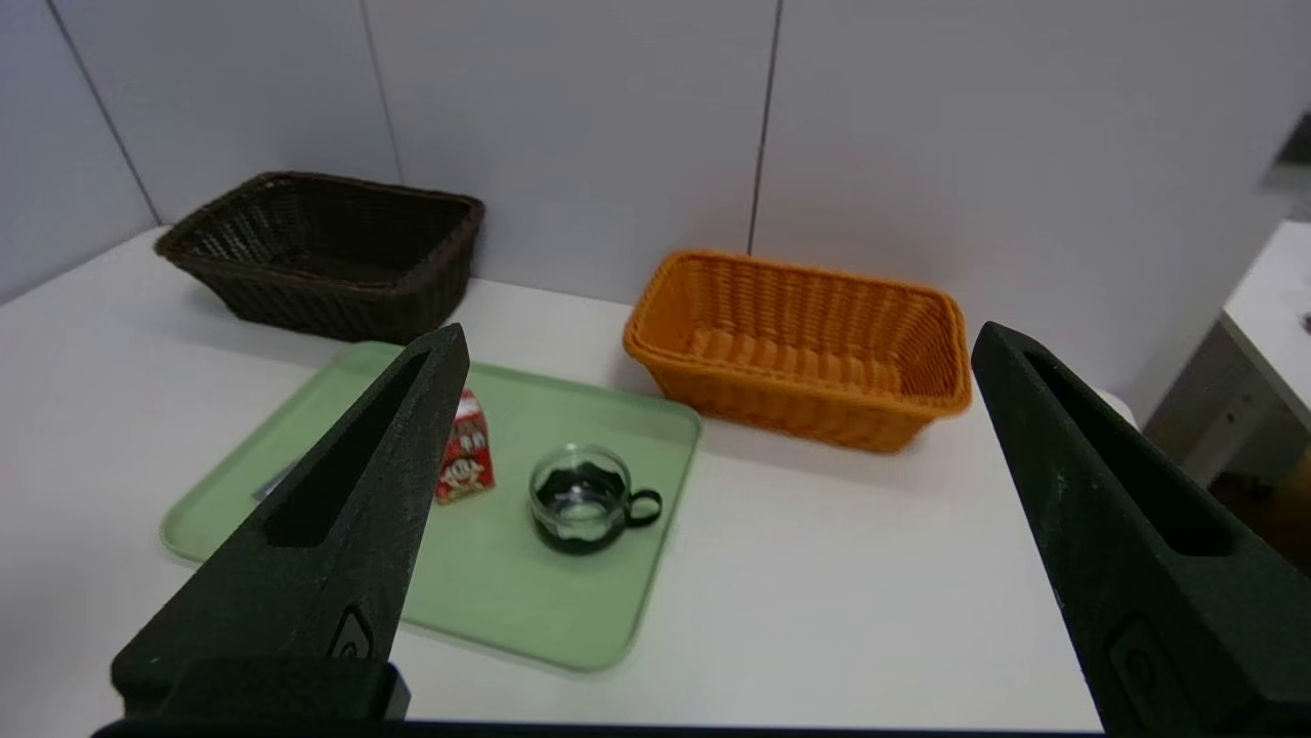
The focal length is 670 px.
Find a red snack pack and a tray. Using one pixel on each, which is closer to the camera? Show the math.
Red snack pack: at (466, 478), depth ≈ 52.6 cm
Tray: at (544, 603), depth ≈ 46.8 cm
Depths: 46.8 < 52.6
Closer: tray
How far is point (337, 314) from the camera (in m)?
0.658
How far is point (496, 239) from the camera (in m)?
0.769
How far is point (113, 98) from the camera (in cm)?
79.0
